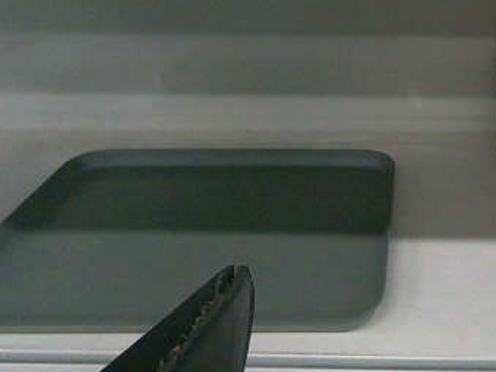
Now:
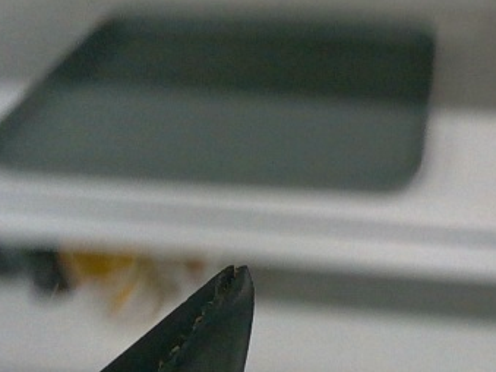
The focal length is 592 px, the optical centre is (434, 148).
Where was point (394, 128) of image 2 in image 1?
[357, 256]
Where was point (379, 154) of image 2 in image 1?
[343, 284]
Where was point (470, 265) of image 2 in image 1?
out of view
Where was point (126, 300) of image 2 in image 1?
out of view
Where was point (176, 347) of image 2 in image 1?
on the gripper
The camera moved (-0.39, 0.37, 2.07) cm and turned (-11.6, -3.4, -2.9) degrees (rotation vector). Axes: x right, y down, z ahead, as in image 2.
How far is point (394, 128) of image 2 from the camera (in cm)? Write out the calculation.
Match in image 1: (357, 256)
Lens distortion: small
Corrected for the turn = (357, 256) rotated by (11.6, 3.4, 2.9) degrees = (391, 132)
Parallax in y = 132 − 128 = 4 px, too small to triangulate
Estimated depth ≈ 48.9 cm
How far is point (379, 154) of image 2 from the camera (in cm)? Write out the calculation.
Match in image 1: (343, 284)
Lens distortion: small
Corrected for the turn = (343, 284) rotated by (11.6, 3.4, 2.9) degrees = (377, 158)
Parallax in y = 158 − 154 = 4 px, too small to triangulate
Estimated depth ≈ 46.4 cm
